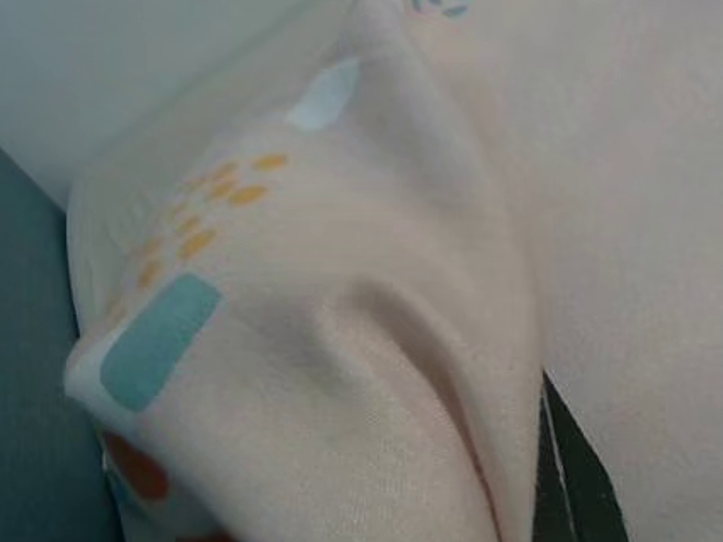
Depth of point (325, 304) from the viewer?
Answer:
3.1 in
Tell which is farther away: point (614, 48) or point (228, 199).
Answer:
point (614, 48)
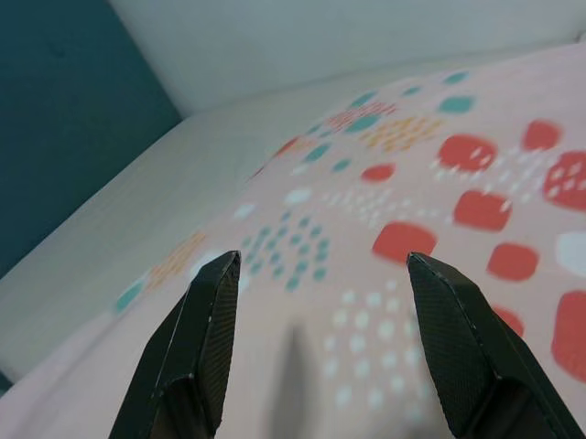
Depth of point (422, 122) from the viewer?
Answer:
10.4 in
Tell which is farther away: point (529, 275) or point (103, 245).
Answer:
point (103, 245)
